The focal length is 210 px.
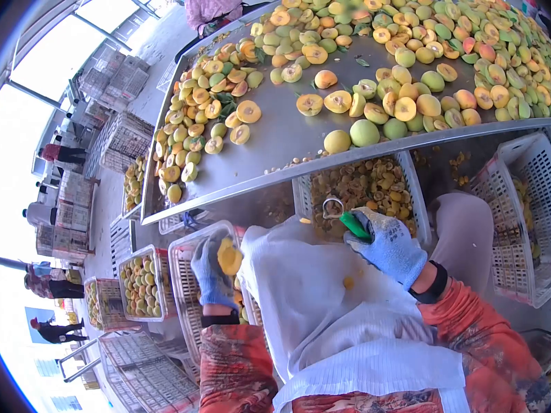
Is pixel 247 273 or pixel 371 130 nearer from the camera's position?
pixel 371 130

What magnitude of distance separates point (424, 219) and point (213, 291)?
0.515 m

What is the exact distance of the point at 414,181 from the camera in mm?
487

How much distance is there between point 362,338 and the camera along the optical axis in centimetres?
26.8

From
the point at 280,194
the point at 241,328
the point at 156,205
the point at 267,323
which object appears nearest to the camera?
the point at 241,328

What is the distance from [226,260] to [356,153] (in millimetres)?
326

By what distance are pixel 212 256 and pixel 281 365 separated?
0.269 m

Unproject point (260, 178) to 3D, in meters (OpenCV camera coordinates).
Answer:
(-0.033, -0.064, 0.477)

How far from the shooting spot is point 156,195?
2.472ft

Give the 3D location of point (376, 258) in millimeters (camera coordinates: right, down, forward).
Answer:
(136, 70, 259)

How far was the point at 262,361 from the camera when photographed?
0.972ft

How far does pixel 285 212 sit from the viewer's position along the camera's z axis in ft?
3.045

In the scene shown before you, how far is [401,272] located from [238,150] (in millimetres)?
528

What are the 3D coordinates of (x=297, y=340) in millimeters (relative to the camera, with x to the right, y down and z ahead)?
(41, 276, 373)

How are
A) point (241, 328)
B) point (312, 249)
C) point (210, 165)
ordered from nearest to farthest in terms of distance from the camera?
point (241, 328), point (312, 249), point (210, 165)

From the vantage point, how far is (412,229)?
53.9cm

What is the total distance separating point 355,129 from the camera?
16.49 inches

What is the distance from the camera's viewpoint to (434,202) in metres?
0.582

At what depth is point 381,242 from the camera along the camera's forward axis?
253 mm

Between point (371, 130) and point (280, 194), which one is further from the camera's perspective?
point (280, 194)

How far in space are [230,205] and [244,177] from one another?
534 millimetres

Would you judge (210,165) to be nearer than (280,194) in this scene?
Yes

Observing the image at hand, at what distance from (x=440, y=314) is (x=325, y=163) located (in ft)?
1.122
